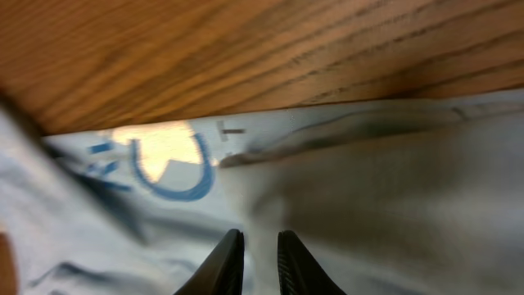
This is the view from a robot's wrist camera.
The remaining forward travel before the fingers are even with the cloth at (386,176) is 3.3 centimeters.
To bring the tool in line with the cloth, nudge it right.
